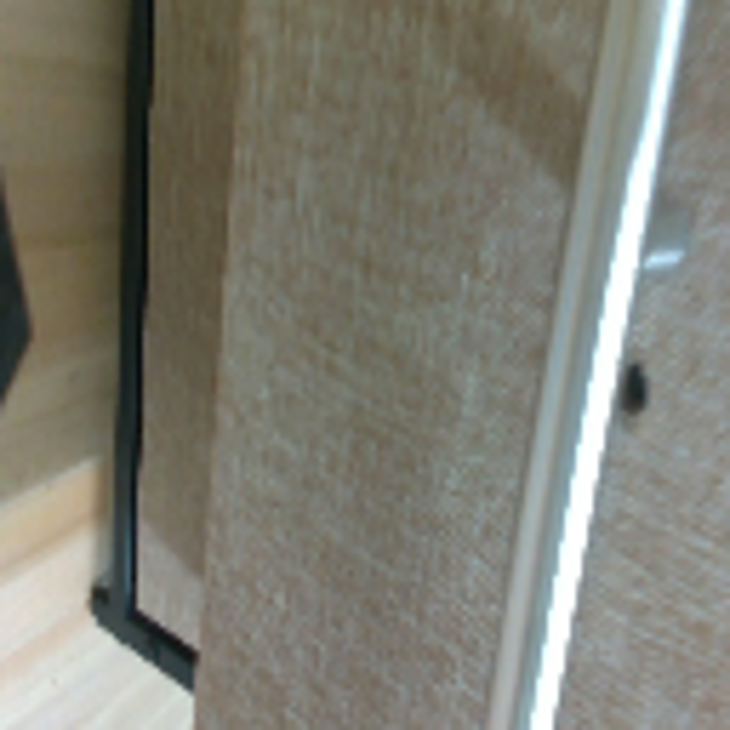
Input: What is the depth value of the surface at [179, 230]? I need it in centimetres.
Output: 41.5 centimeters
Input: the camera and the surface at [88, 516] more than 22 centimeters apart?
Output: yes
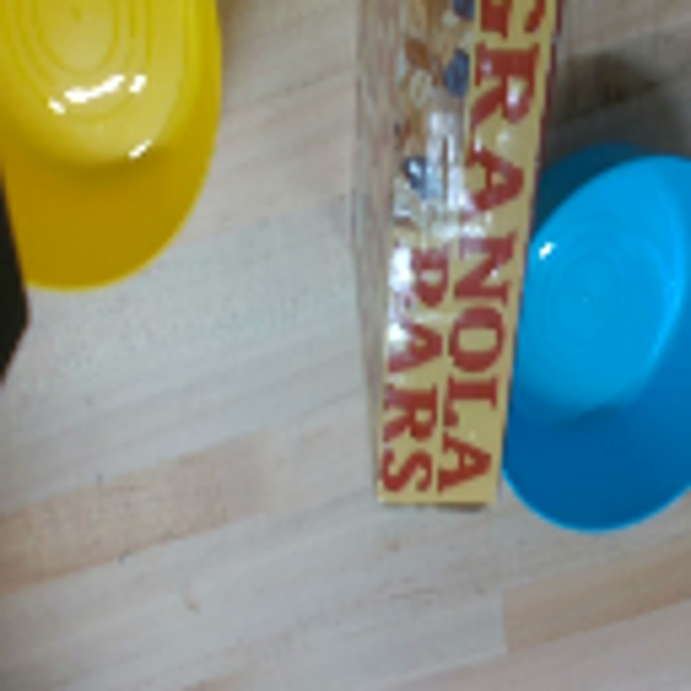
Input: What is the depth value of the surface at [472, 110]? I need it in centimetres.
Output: 14.7 centimeters
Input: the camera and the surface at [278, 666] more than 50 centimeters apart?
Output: no
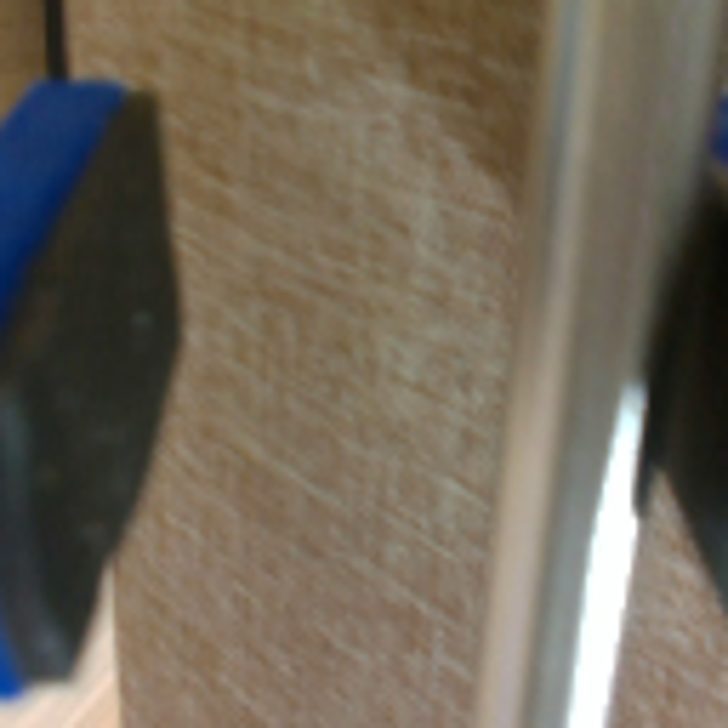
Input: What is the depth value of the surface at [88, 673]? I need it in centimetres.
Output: 48.2 centimeters
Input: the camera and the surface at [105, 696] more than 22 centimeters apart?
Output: yes
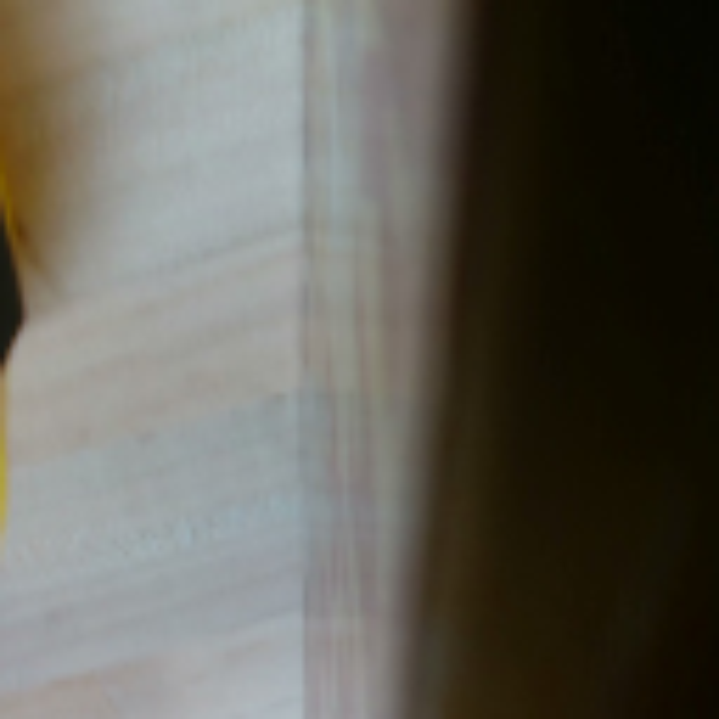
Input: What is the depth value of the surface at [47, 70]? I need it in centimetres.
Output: 12.5 centimeters
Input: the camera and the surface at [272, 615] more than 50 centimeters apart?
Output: no
